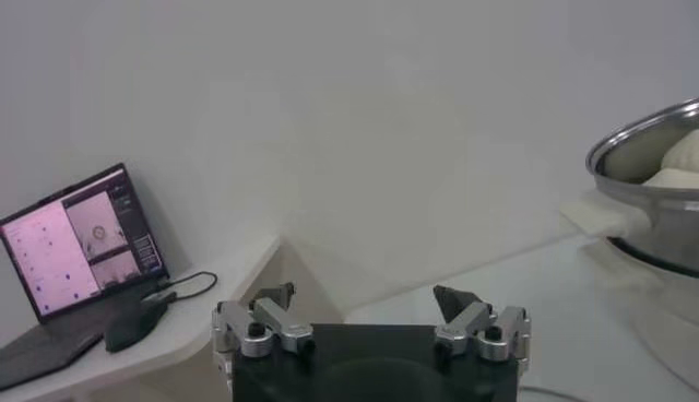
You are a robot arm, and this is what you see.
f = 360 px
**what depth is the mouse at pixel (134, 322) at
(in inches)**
19 in.

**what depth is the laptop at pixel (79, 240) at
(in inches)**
30 in.

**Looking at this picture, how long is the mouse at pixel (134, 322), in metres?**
0.11 m.

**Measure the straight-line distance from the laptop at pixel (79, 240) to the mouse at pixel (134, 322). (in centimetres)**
39 cm.

